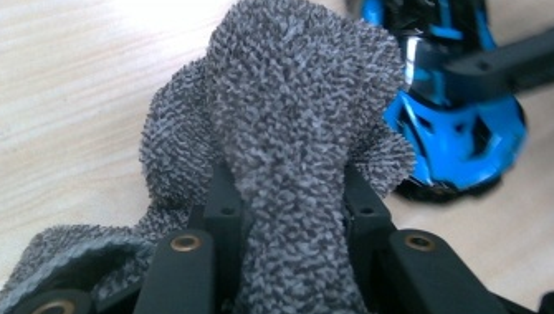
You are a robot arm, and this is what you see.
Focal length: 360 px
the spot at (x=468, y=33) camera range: 6.5 inches
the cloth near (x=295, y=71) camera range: 3.0 inches
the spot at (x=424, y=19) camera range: 6.5 inches
